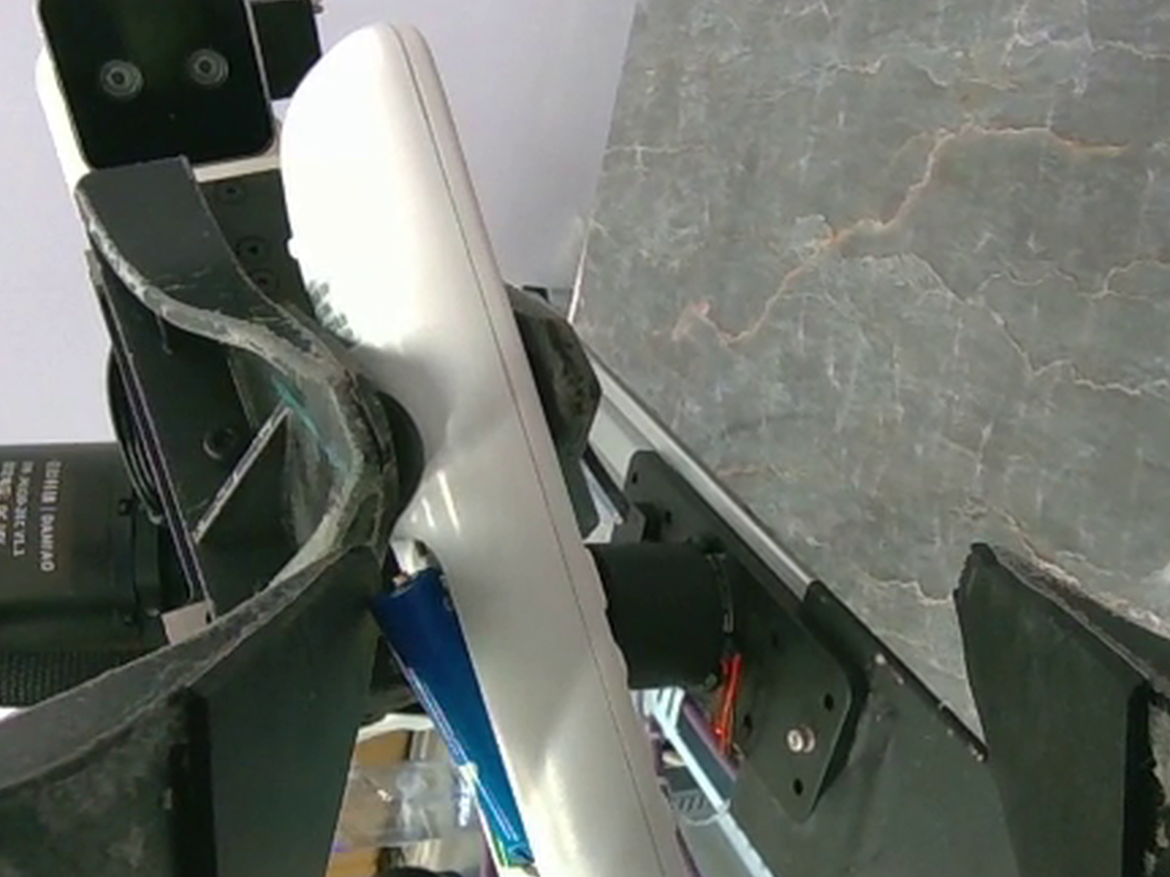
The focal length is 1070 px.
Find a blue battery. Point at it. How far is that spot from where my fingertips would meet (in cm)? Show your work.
Where the fingertips would meet: at (666, 572), depth ≈ 14.9 cm
Blue battery: at (460, 729), depth ≈ 14.5 cm
Forward = object depth − fingertip depth = 14.5 − 14.9 = -0.4 cm
Right of the fingertips ≈ -2.8 cm
Down from the fingertips ≈ 2.1 cm
Distance = √(forward² + right² + down²) = √((-0.4)² + (-2.8)² + 2.1²) = 3.5 cm
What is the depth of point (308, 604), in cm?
12.4
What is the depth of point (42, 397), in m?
0.611
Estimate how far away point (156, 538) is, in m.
0.262
